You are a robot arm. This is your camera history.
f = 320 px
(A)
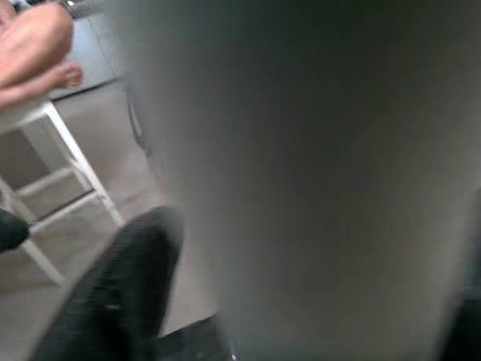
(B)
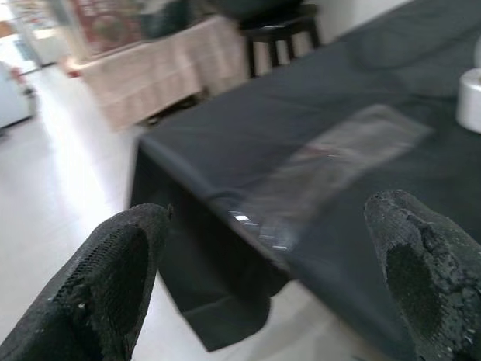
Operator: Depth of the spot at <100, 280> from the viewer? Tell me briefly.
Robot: Roughly 6.4 centimetres.
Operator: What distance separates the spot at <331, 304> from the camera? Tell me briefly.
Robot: Roughly 17.2 centimetres.
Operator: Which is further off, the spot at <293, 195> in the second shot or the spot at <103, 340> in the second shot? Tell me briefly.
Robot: the spot at <293, 195> in the second shot
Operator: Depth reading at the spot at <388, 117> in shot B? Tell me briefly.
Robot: 28.5 centimetres from the camera.
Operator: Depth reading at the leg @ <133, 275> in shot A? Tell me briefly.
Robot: I'd estimate 7.0 centimetres.
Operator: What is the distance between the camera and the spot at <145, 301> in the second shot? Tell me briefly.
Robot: Approximately 8.4 centimetres.
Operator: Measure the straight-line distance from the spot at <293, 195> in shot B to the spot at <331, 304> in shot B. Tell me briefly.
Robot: It's about 8.3 centimetres.
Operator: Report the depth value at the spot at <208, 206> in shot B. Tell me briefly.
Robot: 26.7 centimetres or so.
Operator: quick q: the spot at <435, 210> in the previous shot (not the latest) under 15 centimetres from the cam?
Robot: Yes
